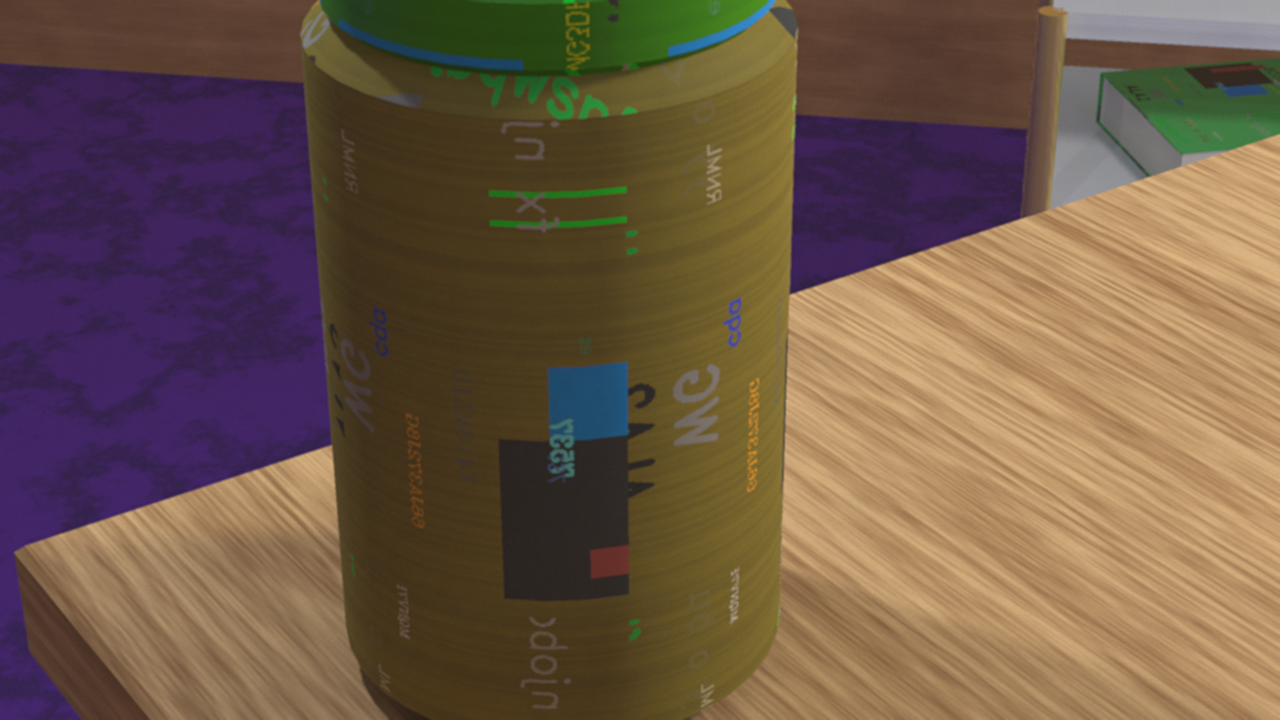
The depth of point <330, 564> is 19.5 in.
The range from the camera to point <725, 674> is 17.4 in.
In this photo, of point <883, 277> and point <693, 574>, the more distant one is point <883, 277>.
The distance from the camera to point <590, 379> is 15.6 in.
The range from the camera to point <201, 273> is 102.7 in.
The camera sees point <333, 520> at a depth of 20.1 in.
